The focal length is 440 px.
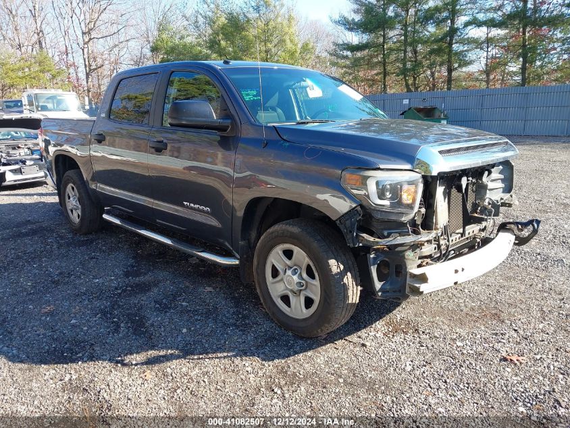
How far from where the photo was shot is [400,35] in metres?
27.1

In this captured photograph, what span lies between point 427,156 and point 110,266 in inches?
138

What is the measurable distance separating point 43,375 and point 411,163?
2.69 meters

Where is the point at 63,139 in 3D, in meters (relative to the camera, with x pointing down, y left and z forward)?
(-0.97, 2.89, 5.73)

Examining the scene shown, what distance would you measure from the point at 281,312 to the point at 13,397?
5.76ft

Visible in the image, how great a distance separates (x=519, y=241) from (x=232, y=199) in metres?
2.36

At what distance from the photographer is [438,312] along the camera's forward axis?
11.7 ft

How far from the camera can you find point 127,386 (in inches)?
107

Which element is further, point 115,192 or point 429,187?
point 115,192

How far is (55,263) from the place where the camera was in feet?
15.8

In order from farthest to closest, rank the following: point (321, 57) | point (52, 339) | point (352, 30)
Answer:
1. point (321, 57)
2. point (352, 30)
3. point (52, 339)

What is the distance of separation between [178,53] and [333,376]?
3415 cm

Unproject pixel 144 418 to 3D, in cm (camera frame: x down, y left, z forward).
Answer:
(113, 78, 243)

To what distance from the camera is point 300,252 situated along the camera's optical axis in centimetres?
304

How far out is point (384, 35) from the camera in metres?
27.5

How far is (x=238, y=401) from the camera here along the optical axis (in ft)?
8.43

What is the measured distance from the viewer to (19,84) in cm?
2778

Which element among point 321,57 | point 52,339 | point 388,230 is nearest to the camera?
point 388,230

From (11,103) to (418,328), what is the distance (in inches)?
796

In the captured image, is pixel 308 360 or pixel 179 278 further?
pixel 179 278

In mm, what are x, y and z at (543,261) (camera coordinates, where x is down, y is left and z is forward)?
(489, -2674, 4541)

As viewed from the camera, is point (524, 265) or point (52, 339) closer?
point (52, 339)

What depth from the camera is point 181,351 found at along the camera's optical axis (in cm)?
309
